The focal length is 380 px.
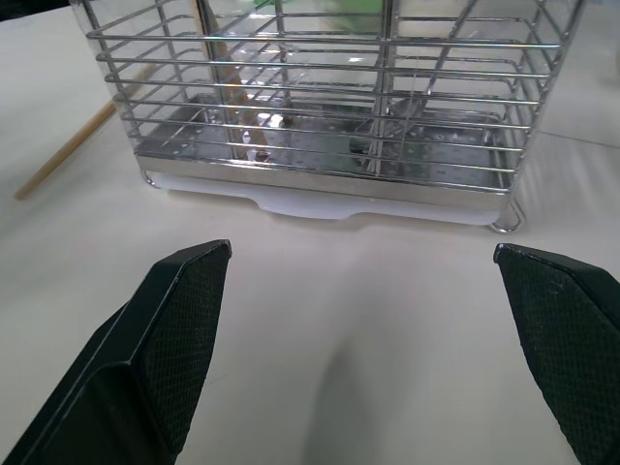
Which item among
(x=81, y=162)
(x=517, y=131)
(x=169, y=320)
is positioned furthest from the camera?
(x=81, y=162)

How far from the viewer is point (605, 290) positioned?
0.068 meters

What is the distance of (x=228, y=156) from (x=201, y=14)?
0.228 ft

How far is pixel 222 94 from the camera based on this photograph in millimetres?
189

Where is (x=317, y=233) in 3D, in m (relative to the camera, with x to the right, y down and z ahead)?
(0.006, 0.000, 0.197)

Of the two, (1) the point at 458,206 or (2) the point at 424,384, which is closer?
(2) the point at 424,384

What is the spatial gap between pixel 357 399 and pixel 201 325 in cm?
7.6

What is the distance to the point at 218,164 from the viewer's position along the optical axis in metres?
0.211

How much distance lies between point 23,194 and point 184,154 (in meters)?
0.115

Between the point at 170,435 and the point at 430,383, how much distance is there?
9.7 cm

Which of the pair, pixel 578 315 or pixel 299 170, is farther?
pixel 299 170

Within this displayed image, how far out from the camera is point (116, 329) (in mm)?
61

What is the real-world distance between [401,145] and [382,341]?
0.096 meters

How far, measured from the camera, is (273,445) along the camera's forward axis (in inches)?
4.67

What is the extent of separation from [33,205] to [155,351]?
22.4 centimetres

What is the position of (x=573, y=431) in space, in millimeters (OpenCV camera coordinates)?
(48, 36, 69)

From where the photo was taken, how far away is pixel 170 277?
2.80 inches

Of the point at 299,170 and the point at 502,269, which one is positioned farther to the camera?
the point at 299,170

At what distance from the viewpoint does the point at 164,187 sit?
0.229m

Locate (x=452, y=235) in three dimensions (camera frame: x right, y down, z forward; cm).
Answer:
(7.3, 0.1, 18.9)

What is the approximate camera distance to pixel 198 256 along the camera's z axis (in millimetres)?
82

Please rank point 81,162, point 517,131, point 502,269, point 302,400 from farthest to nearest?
point 81,162 → point 517,131 → point 302,400 → point 502,269

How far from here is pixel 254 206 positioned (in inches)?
8.53
